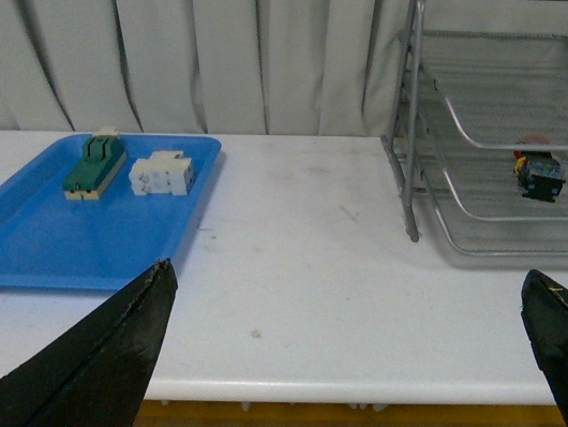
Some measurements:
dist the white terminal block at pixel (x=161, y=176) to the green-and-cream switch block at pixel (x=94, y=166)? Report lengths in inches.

4.1 in.

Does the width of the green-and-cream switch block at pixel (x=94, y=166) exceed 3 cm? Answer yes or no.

Yes.

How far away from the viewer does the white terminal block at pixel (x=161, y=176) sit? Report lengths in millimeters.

567 mm.

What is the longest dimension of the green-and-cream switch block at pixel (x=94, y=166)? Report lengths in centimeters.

11.1 cm.

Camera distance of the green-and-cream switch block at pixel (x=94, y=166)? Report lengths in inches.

23.3 in.

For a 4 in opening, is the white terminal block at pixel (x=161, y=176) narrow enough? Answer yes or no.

Yes.

